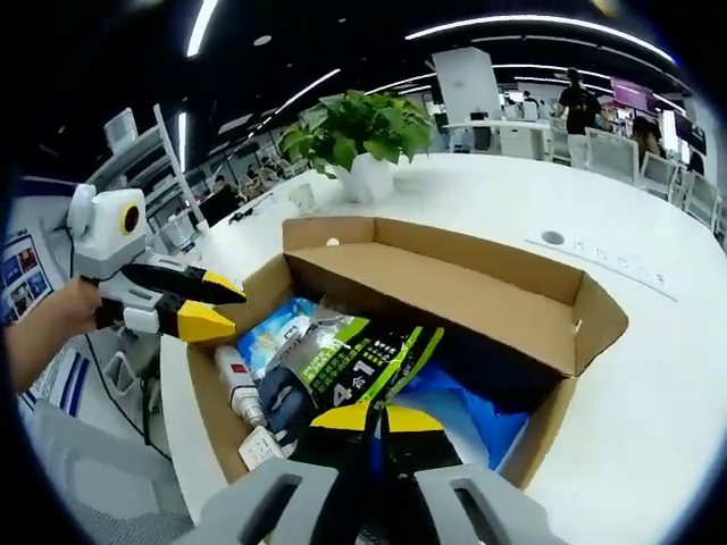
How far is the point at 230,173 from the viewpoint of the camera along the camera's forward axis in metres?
4.871

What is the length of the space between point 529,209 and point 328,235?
1.222 ft

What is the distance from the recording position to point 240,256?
578 mm

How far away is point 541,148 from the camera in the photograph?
6.741ft

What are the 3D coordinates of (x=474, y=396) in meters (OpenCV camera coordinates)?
(0.060, 0.063, 0.125)

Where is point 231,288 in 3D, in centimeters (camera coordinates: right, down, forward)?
(-13.3, -0.3, 19.5)

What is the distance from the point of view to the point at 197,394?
0.439ft

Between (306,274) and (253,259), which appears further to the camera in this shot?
(253,259)

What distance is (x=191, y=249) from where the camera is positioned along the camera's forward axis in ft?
2.234

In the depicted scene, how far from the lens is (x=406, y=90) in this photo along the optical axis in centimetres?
432.9

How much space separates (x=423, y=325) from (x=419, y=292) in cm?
3.0

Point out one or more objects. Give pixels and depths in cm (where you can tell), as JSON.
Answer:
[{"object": "black-and-green soft pouch", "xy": [352, 363], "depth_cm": 14.5}, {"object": "silver-and-blue pouch", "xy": [273, 324], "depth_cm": 26.2}, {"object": "open cardboard shoe box", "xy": [454, 290], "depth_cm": 18.3}, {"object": "potted green plant", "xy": [357, 130], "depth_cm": 43.6}, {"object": "round white table", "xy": [659, 376]}, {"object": "small white bottle", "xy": [240, 392], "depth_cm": 17.5}]

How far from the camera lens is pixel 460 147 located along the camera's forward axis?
375.7 centimetres

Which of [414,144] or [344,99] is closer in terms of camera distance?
[344,99]

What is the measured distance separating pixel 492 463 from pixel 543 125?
3.362 metres

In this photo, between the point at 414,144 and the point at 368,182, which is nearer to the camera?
the point at 414,144

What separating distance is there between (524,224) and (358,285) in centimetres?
32.9

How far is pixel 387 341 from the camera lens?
0.494 feet
